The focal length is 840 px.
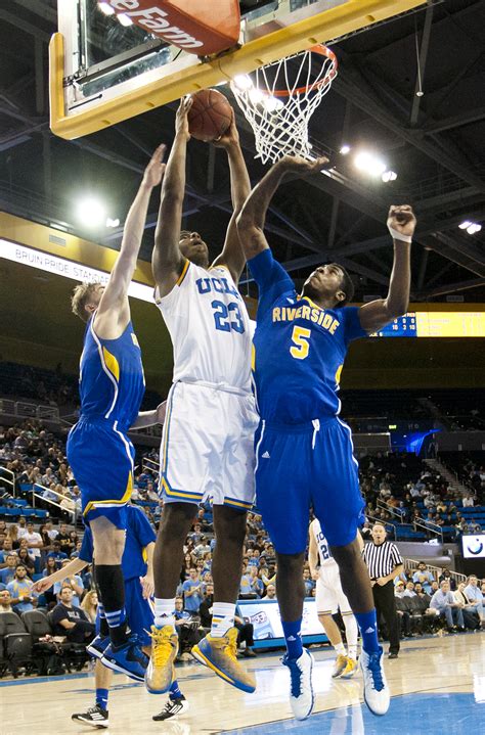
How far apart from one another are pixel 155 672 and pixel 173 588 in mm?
413

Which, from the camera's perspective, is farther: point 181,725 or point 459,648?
point 459,648

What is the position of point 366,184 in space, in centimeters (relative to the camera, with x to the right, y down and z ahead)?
(291, -428, 1958)

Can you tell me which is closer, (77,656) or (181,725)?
(181,725)

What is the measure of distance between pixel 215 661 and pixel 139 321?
22.5 metres

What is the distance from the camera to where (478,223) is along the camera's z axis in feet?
77.7

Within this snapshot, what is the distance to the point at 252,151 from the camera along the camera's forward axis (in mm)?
18531

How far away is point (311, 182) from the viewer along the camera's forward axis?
19375 millimetres

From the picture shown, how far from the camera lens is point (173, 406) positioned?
4.43 metres

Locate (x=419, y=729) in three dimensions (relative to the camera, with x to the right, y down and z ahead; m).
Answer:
(1.04, 2.14, 4.95)

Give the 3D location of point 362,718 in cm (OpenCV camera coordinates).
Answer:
(80, 233, 556)

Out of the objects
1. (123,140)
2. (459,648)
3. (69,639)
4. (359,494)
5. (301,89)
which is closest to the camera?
(359,494)

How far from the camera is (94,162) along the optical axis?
68.4 feet

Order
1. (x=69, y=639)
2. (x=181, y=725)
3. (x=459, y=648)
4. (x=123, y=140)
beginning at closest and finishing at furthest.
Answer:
1. (x=181, y=725)
2. (x=69, y=639)
3. (x=459, y=648)
4. (x=123, y=140)

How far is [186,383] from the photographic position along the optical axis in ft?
14.7

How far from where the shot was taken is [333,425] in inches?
175

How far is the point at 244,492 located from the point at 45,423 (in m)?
21.8

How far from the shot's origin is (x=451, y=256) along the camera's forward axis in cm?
2461

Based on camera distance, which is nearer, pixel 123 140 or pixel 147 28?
pixel 147 28

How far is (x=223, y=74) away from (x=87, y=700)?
5451 mm

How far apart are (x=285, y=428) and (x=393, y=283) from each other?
3.21 ft

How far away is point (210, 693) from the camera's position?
7703 mm

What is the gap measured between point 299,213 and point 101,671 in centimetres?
1904
